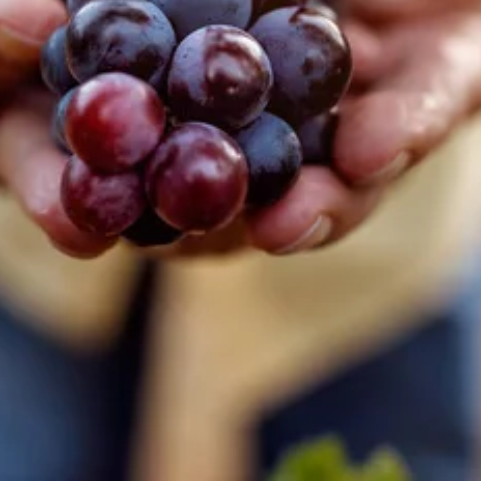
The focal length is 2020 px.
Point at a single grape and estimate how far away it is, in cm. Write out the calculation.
Position in the image: (303, 61)
Opposite edges: (291, 7), (316, 115)
Size in the image = sqrt((316 - 291)^2 + (115 - 7)^2) = 111 px
Physical size: about 2.2 cm
Distance = focal length * physical size / size in the image = 2020 * 2.2 / 111 = 40.0 cm
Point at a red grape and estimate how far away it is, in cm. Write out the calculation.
Position in the image: (197, 179)
Opposite edges: (195, 123), (200, 231)
Size in the image = sqrt((200 - 195)^2 + (231 - 123)^2) = 108 px
Physical size: about 2.1 cm
Distance = focal length * physical size / size in the image = 2020 * 2.1 / 108 = 39.3 cm
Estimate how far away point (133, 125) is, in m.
0.391
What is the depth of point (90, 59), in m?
0.401
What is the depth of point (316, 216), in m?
0.411
